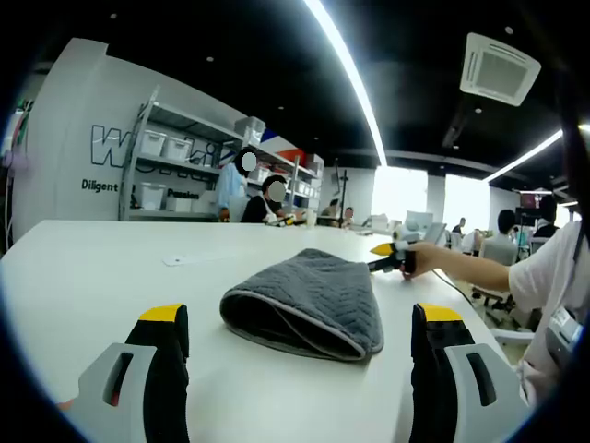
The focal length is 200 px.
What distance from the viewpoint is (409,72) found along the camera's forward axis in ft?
5.761

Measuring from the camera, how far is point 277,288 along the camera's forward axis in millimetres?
184

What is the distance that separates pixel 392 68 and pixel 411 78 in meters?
0.354

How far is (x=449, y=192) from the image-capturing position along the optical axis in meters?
4.575

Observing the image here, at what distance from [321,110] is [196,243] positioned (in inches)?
142.71

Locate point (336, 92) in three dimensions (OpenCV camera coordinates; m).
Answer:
(0.623, -2.102, 2.651)

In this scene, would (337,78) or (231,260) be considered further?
(337,78)

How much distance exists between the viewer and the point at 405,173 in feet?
17.282

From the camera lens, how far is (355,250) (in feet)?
2.661

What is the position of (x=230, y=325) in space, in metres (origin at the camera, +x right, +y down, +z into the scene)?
(-0.072, 0.109, 0.177)

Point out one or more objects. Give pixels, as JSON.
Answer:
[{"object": "grey towel", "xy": [308, 304]}, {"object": "white table", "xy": [92, 277]}]

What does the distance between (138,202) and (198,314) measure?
89.27 inches

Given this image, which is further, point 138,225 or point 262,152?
point 262,152

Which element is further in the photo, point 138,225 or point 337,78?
point 337,78

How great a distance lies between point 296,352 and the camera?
159 mm

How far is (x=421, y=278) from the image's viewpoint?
17.83 inches

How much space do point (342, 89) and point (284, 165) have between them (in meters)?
2.012

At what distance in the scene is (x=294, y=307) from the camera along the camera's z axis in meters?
0.154
